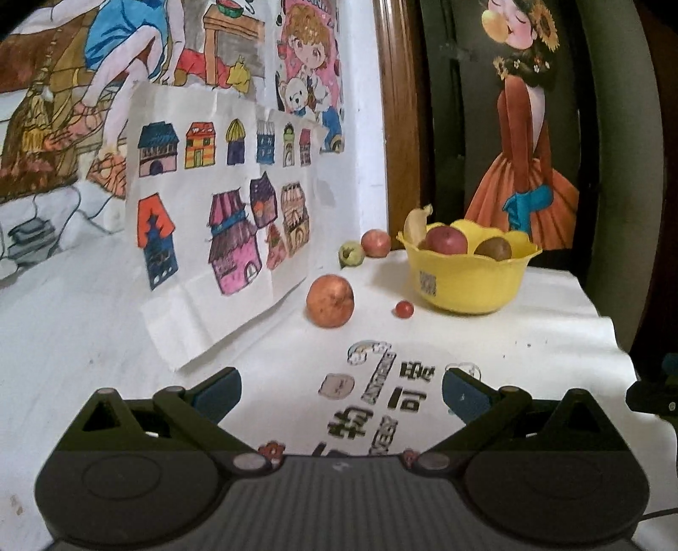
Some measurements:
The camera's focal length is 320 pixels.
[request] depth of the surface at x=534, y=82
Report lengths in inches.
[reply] 30.2 inches
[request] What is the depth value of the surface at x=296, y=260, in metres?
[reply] 0.463 metres
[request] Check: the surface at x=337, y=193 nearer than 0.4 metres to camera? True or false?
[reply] false
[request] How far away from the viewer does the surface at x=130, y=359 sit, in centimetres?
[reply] 22.1 centimetres
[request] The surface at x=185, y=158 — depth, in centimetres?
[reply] 25.1 centimetres
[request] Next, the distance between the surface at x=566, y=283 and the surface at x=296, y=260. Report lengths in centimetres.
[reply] 51.9 centimetres
